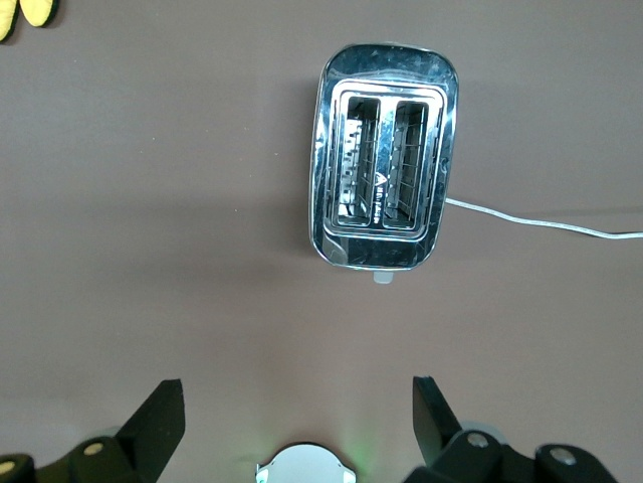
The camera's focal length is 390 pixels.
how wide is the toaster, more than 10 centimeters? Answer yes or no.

Yes

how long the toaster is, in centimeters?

The true length of the toaster, not its pixel size, is 24.5 centimeters.

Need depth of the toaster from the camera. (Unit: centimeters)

By my estimate, the toaster is 44.0 centimeters from the camera.

